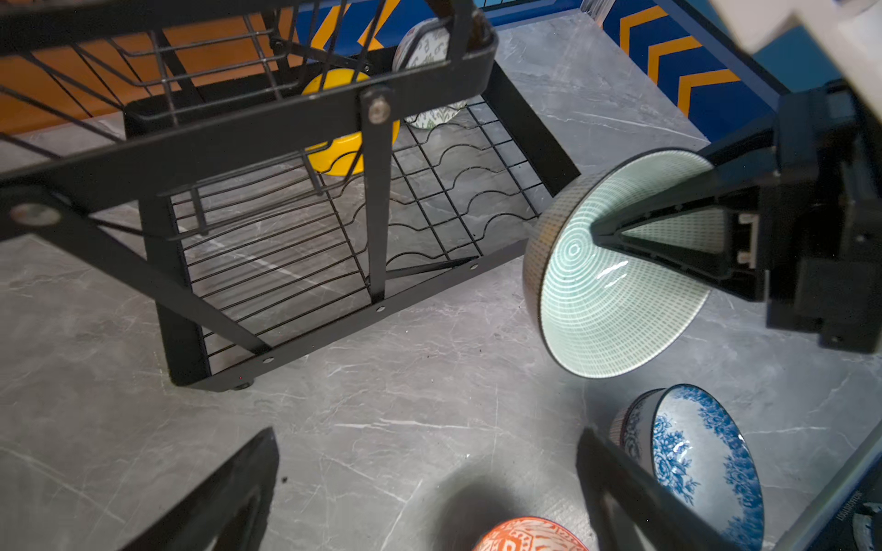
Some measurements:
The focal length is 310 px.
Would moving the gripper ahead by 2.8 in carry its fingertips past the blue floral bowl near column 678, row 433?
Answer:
No.
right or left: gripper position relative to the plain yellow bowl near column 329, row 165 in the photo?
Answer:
Right.
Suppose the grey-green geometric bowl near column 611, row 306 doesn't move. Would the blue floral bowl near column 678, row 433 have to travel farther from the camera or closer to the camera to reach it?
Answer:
Closer.
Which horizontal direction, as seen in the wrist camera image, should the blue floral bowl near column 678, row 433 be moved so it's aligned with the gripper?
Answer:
Left.
